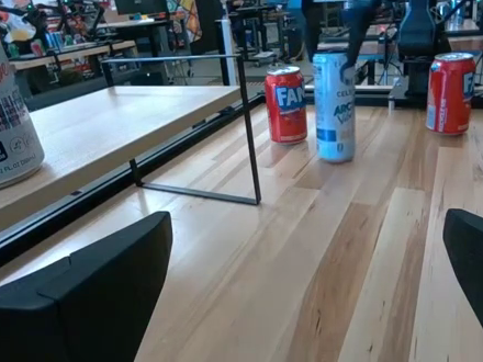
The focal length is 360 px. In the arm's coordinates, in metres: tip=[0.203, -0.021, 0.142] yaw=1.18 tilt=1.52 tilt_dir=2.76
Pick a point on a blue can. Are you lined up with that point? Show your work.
Blue can: pixel (336, 106)
Going straight down, the gripper lands: below the image
Gap right in the image ≈ 0.068 m
Gap up in the image ≈ 0.392 m
Image right, in the arm's axes = (cos(yaw), sin(yaw)) = (cos(1.18), sin(1.18)) = (0.381, 0.925)
Image up, in the arm's axes = (-sin(yaw), cos(yaw)) = (-0.925, 0.381)
Move = gap right * image right + gap up * image up = 0.068 * (0.381, 0.925) + 0.392 * (-0.925, 0.381) = (-0.337, 0.212) m
Target = tip + move = (0.203, -0.021) + (-0.337, 0.212) = (-0.134, 0.191) m
Length of the move = sqrt((-0.337)^2 + 0.212^2) = 0.398 m
Lined up (within 0.02 m)? 0.398 >= 0.02, so no
